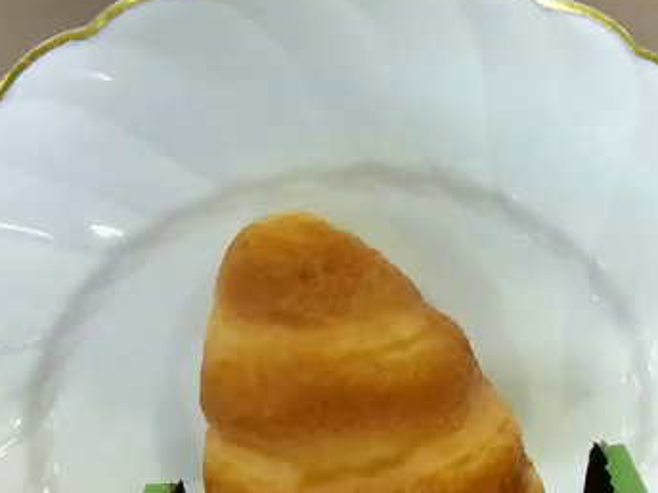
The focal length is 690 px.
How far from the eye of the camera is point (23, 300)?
0.13 meters

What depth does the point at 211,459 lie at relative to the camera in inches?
4.64

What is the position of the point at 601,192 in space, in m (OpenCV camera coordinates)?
(0.052, -0.011, 0.126)

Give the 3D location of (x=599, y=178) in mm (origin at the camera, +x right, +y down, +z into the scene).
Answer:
(51, -13, 125)

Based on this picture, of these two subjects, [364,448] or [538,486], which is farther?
[538,486]

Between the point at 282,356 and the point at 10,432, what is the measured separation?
0.238 ft

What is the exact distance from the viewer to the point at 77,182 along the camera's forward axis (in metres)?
0.12

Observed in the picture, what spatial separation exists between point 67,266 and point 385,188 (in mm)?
61

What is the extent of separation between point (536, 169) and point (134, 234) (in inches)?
2.95

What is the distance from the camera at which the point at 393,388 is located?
11.0 centimetres

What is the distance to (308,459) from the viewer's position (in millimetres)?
109

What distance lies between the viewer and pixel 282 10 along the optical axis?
109 millimetres

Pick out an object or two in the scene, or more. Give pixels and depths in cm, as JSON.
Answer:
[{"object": "croissant", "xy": [358, 478], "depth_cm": 10.9}]

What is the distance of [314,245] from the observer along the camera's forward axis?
112 millimetres

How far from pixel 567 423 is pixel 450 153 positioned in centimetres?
6.9

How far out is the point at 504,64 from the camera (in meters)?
0.12

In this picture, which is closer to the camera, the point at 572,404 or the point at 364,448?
the point at 364,448
